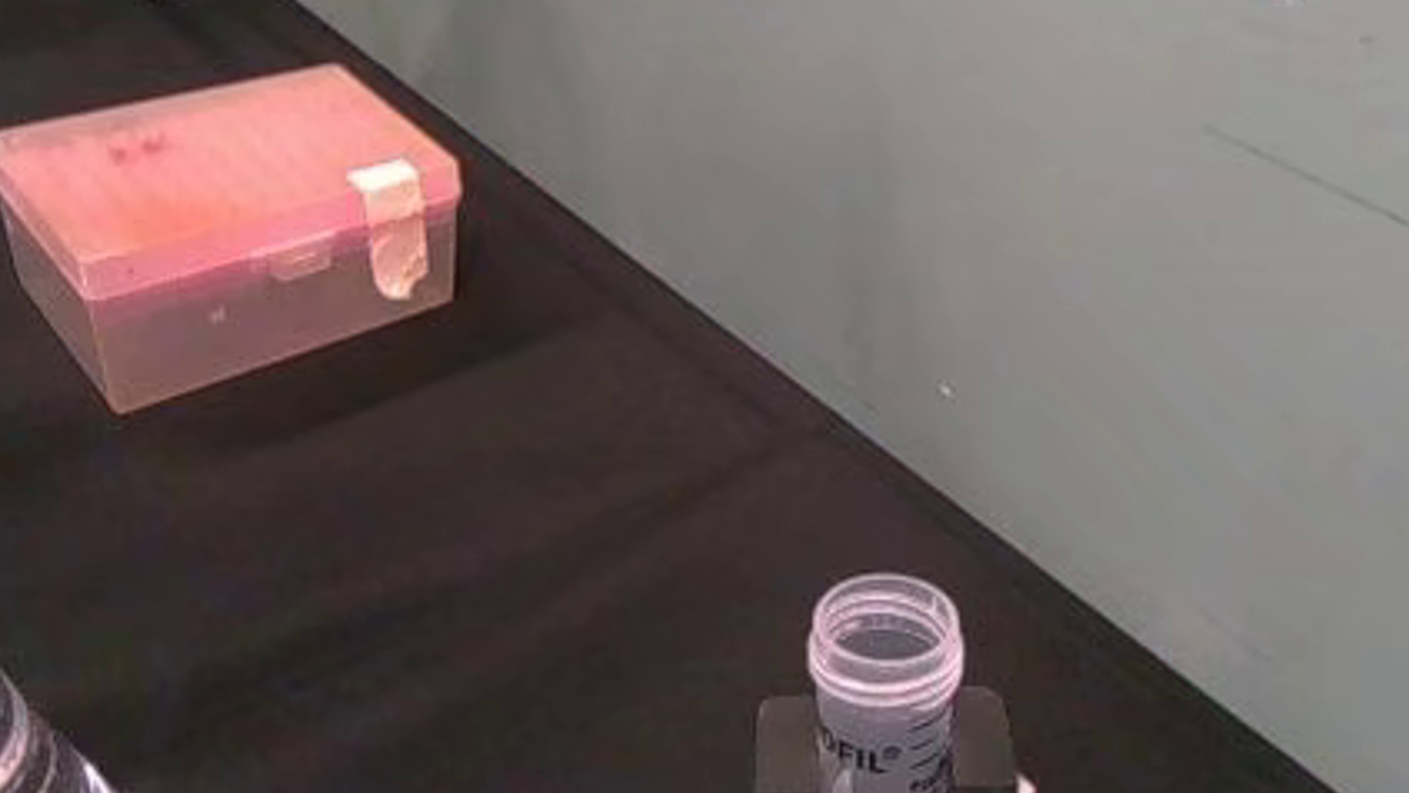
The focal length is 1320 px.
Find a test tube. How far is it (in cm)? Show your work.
Location: (887, 654)
Opposite edges: (821, 788), (947, 788)
Size in pixels = 947 - 821 = 126 px
Real size ≈ 1.4 cm
Distance = focal length × real size / size in pixels = 1320 × 1.4 / 126 = 14.7 cm
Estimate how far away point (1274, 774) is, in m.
0.341
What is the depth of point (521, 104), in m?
1.151
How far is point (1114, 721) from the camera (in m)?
0.342
